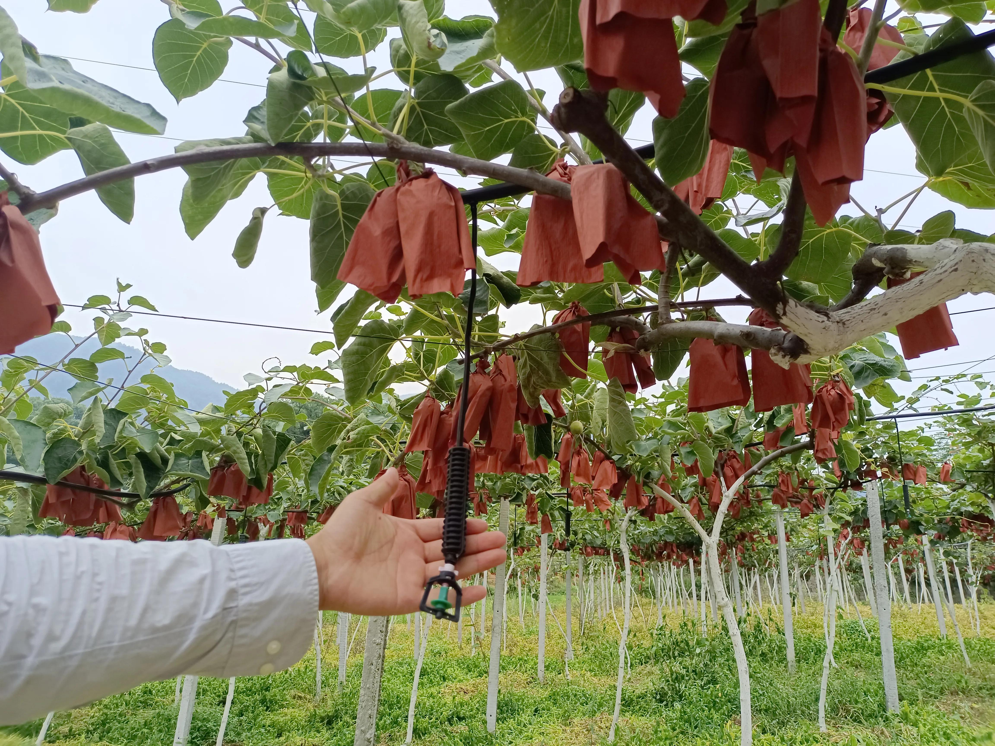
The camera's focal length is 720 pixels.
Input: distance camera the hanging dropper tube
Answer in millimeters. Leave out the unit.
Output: 710
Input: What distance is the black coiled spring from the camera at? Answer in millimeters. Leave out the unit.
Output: 704
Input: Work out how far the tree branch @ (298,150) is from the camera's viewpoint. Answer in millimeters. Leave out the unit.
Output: 801
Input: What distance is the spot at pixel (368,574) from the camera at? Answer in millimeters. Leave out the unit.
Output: 756
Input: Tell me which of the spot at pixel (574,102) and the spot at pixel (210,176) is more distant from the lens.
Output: spot at pixel (210,176)
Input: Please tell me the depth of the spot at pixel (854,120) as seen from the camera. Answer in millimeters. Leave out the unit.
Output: 607
